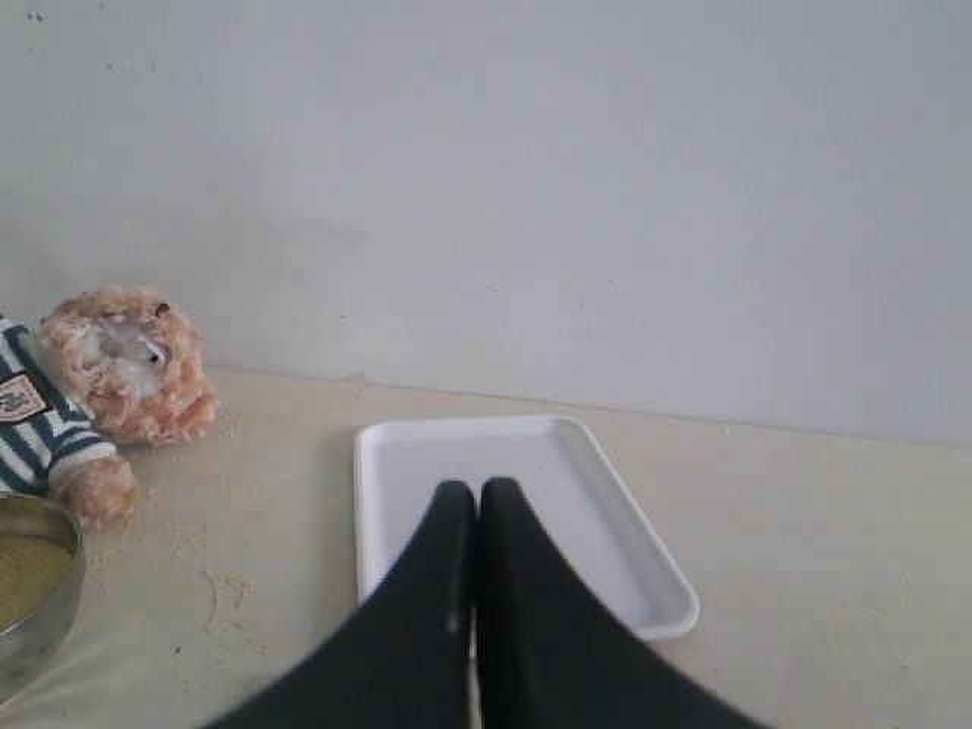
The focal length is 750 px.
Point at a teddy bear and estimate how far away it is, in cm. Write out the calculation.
Location: (110, 375)
Edges: (109, 287), (109, 524)
Span in pixels = 524 - 287 = 237 px
Actual span ≈ 17.7 cm
Depth = focal length × actual span / span in pixels = 750 × 17.7 / 237 = 56.0 cm
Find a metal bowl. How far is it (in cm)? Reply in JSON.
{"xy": [28, 644], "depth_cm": 33.8}
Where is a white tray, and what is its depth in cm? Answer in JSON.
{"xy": [588, 512], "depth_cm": 54.2}
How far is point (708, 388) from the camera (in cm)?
68.0
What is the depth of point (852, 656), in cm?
42.6
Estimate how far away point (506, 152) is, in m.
0.617
